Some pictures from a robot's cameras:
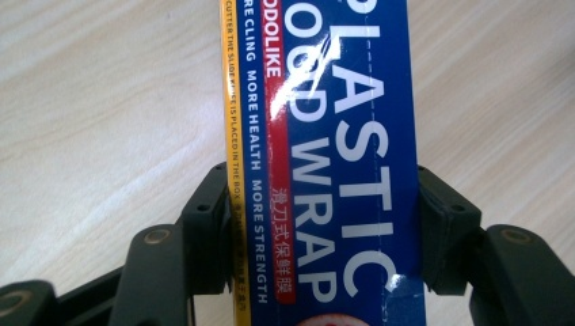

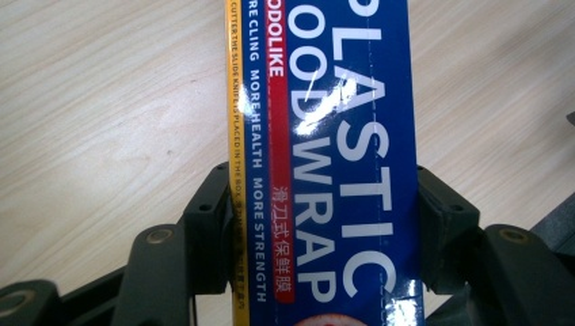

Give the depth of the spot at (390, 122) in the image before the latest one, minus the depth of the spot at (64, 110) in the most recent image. -106 mm
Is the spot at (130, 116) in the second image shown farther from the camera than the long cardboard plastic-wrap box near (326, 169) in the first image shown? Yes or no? yes
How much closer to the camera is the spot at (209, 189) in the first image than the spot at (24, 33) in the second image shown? 95 mm
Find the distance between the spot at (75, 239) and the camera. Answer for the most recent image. 190 mm
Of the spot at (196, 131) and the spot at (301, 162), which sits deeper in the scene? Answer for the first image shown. the spot at (196, 131)
